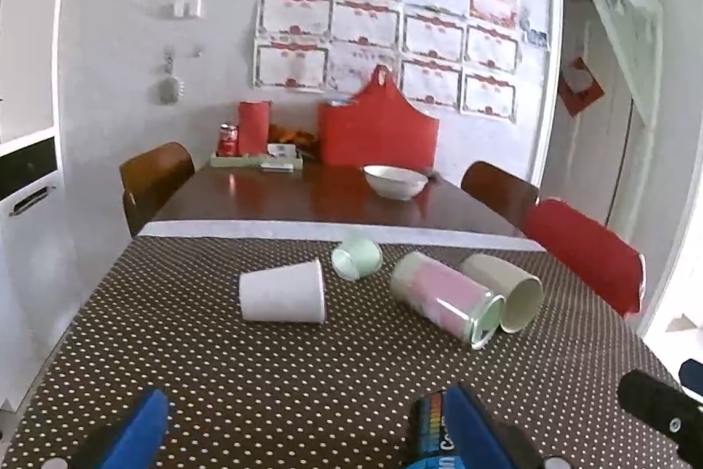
If you extend the line from the beige cup at (503, 277) through the matte white cup at (291, 292) beyond the matte white cup at (291, 292), does it keep heading left or right horizontally?
Left
A list of the two items meant to run from left to right was accidentally written right to left. Which item heads that mistaken list, the matte white cup at (291, 292) or the beige cup at (503, 277)?
The beige cup
